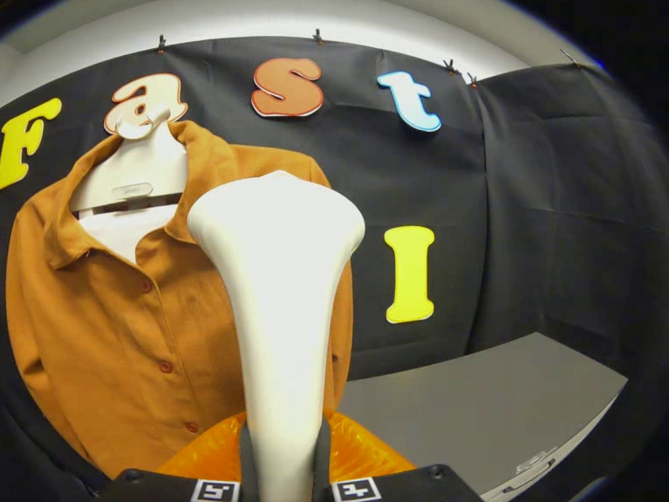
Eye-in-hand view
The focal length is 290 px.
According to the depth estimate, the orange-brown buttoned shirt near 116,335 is 0.211m from the camera.
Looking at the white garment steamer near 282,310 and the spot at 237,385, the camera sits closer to the white garment steamer near 282,310.
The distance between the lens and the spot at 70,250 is 0.178m.
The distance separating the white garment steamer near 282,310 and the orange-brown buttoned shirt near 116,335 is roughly 0.231m.
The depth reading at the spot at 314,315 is 0.110m.
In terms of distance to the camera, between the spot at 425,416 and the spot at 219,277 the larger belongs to the spot at 425,416.
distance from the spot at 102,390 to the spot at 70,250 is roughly 0.179m
